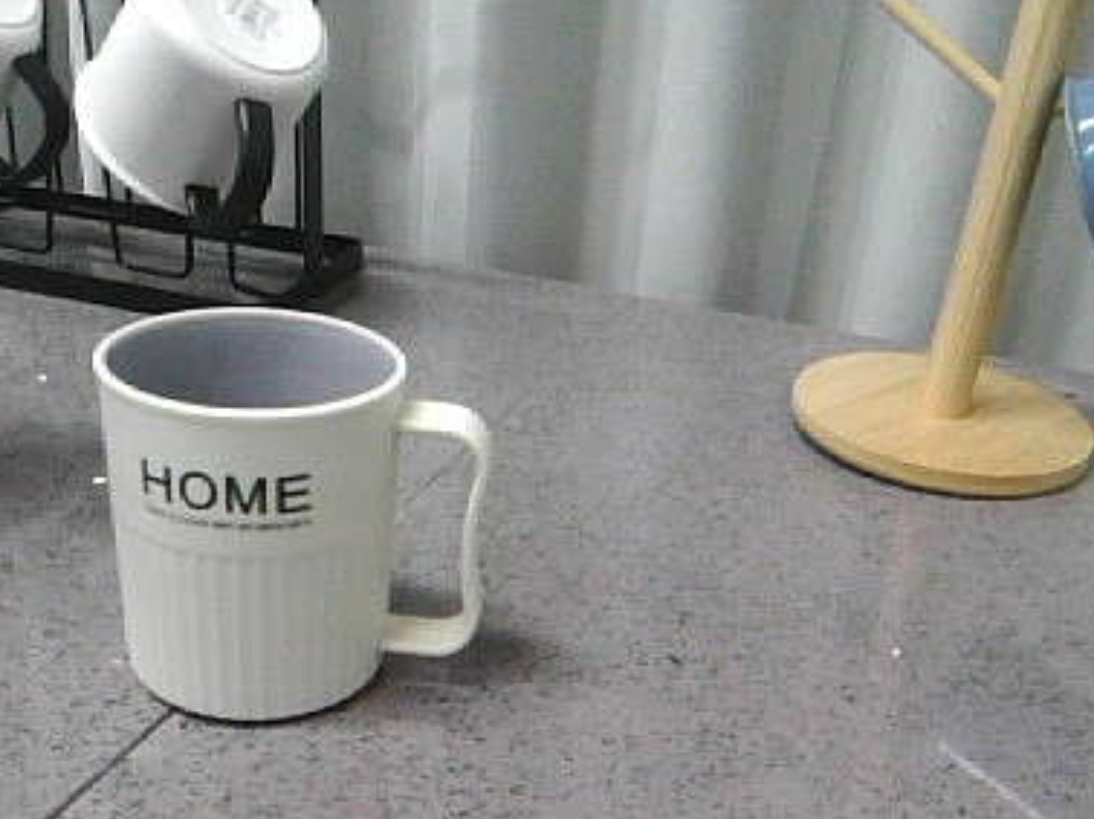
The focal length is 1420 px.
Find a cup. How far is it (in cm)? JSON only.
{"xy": [256, 421], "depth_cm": 34.9}
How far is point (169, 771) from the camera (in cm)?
38.2
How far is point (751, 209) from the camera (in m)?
0.78
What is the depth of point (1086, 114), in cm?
51.5
